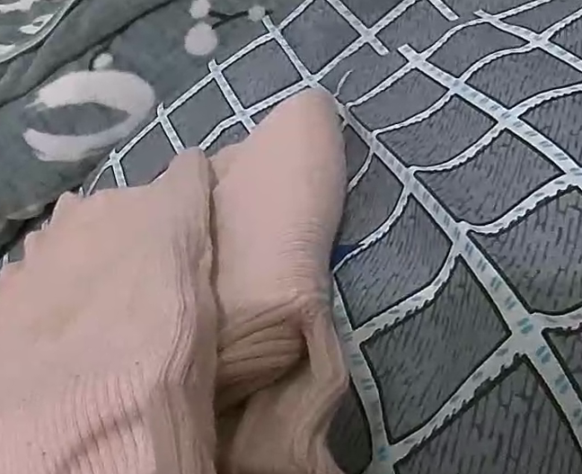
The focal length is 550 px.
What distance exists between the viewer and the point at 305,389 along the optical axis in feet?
0.407

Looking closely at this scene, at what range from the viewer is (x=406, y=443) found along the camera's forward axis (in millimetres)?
105

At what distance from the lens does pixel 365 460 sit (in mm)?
108

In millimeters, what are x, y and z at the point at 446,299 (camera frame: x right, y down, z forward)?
(36, 14, 126)

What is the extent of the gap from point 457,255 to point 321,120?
0.306 feet

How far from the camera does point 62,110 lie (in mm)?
355

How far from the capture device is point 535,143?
0.152 m

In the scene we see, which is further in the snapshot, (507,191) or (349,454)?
(507,191)

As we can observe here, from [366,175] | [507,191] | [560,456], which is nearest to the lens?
[560,456]

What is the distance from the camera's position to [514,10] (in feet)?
0.754

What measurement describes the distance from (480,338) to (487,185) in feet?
0.176

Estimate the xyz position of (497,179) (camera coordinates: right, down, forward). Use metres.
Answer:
(0.058, -0.018, 0.149)

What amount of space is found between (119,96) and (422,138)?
0.775ft

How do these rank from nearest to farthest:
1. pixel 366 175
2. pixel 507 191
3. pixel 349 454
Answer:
pixel 349 454, pixel 507 191, pixel 366 175

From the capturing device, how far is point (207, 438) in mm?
108

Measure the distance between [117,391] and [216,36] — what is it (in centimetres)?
26.9

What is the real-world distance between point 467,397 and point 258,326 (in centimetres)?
5.2

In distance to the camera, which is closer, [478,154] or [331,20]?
[478,154]

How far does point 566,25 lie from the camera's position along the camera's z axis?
0.195 metres

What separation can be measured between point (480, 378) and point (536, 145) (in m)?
0.080

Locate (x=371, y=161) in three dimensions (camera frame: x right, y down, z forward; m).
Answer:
(0.029, -0.027, 0.196)

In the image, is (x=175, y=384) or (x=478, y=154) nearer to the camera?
(x=175, y=384)

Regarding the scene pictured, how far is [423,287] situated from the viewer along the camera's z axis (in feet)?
0.443
